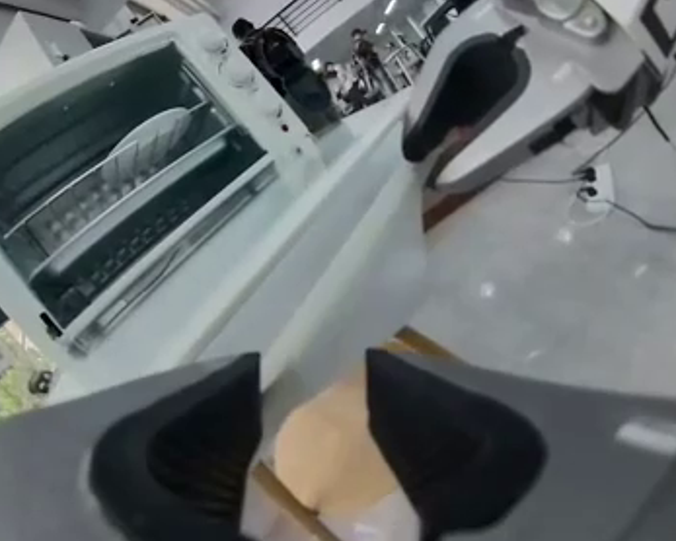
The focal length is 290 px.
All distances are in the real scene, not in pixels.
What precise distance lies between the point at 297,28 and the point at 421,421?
7.941 meters

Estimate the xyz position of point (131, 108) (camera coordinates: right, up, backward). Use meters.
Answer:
(-0.279, 0.211, -0.298)

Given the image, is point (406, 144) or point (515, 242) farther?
point (515, 242)

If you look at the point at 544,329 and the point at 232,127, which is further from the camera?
the point at 544,329

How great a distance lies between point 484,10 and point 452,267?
1020 mm

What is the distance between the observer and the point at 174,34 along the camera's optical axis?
0.862 feet

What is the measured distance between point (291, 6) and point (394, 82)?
3428 mm

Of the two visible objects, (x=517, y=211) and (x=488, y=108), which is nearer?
(x=488, y=108)

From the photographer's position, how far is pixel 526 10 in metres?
0.105

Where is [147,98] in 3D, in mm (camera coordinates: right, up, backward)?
(-264, 230, -309)

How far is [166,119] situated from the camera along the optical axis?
285 mm

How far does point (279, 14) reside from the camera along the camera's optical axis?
5122 mm

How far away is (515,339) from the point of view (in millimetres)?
718

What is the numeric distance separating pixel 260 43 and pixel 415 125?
2.419 meters

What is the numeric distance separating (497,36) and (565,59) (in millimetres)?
45

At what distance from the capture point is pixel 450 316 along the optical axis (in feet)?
3.059

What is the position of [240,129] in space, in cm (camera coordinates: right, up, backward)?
(-12.5, 18.0, -33.4)

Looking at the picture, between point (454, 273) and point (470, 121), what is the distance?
0.941 m

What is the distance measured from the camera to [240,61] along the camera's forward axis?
31.4 centimetres

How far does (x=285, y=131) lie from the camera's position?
0.354m

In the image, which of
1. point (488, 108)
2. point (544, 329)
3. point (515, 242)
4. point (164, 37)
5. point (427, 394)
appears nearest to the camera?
point (427, 394)

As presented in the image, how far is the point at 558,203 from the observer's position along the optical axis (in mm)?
902

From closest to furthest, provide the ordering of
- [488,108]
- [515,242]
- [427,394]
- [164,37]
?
[427,394], [488,108], [164,37], [515,242]
